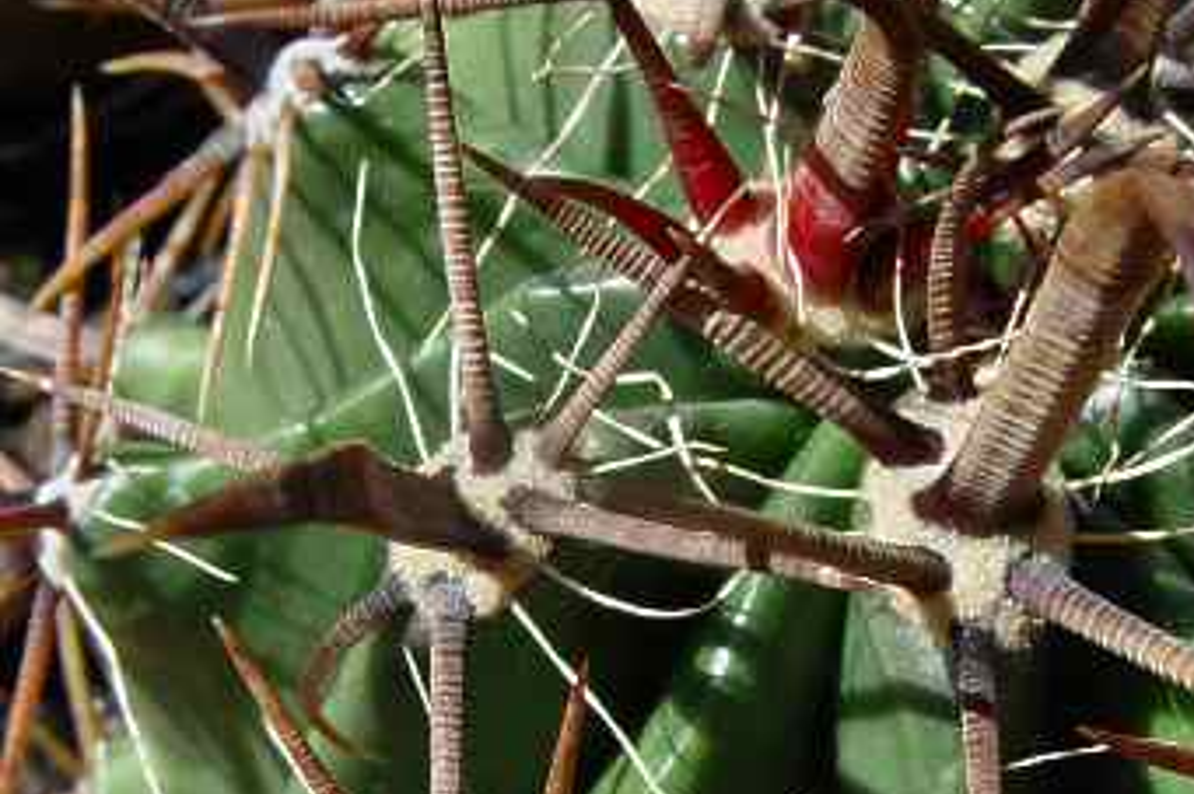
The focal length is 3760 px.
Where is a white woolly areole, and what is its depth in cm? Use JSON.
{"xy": [964, 547], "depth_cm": 23.3}
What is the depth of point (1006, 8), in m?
0.271
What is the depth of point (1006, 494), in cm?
22.8
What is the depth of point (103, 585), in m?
0.261
